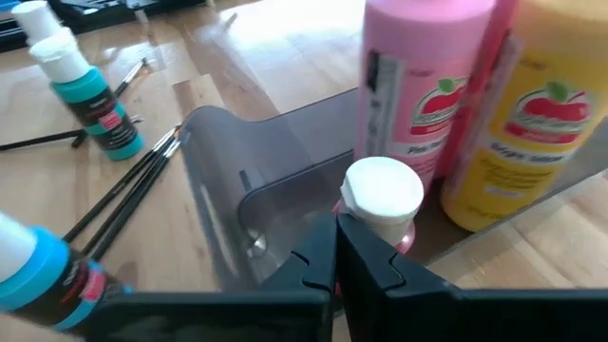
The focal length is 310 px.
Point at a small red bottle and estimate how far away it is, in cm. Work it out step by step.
Position in the image: (382, 195)
Endpoints: (347, 172), (414, 215)
Size in pixels = sqrt((414 - 347)^2 + (215 - 172)^2) = 80 px
Real size: about 2.7 cm
Depth = focal length * real size / size in pixels = 310 * 2.7 / 80 = 10.5 cm
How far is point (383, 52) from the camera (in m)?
0.121
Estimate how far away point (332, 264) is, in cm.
6.8
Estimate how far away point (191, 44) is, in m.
0.411
